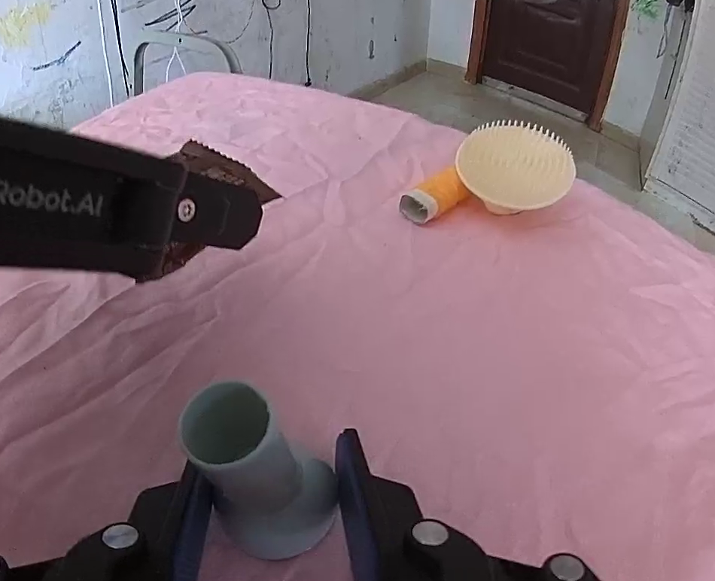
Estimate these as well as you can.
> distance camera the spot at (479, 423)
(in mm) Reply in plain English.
Approximately 142 mm.
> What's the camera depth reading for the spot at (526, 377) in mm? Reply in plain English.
Roughly 157 mm.
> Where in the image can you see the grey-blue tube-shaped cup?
(252, 466)
